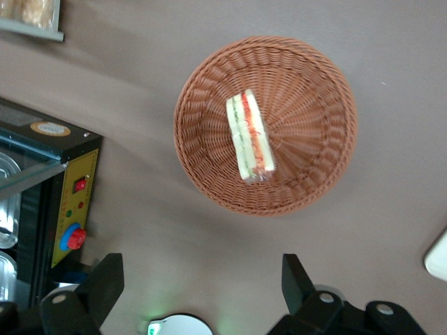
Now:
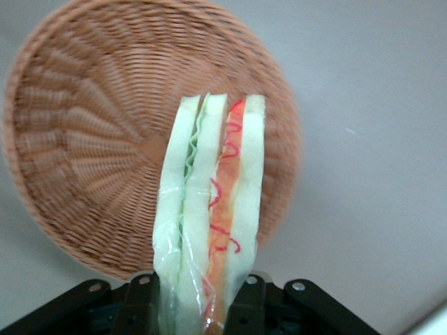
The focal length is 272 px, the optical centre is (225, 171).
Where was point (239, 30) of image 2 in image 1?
[302, 47]
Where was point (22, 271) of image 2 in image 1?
[188, 234]
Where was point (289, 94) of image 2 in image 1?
[340, 74]
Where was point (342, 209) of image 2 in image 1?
[390, 135]
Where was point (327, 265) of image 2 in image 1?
[390, 176]
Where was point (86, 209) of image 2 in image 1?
[224, 180]
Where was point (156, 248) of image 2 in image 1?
moved
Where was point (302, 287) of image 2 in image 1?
on the gripper
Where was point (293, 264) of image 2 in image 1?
[365, 181]
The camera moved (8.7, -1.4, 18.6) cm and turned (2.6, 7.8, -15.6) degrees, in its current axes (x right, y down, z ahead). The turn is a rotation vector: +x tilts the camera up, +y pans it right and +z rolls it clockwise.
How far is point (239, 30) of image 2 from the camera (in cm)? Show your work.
In image 1: (302, 47)
Lens distortion: small
Corrected for the turn = (302, 47) rotated by (-2.6, -7.8, 15.6) degrees = (290, 84)
Shift in y = 84 - 30 = 54 px
Pixels from centre = 84 - 171 = -87 px
Depth = (focal length * move down - pixels from centre * move ahead) / shift = (272 * (-1.4) - (-87) * 18.6) / 54 = (-380.8 - (-1618.2)) / 54 = 1237.4 / 54 = 22.9 cm
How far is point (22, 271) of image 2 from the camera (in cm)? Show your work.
In image 1: (188, 234)
Lens distortion: small
Corrected for the turn = (188, 234) rotated by (-2.6, -7.8, 15.6) degrees = (131, 231)
Shift in x = 131 - 22 = 109 px
Pixels from centre = 131 - 225 = -94 px
Depth = (focal length * move right - pixels from centre * move ahead) / shift = (272 * 8.7 - (-94) * 18.6) / 109 = (2366.4 - (-1748.4)) / 109 = 4114.8 / 109 = 37.8 cm
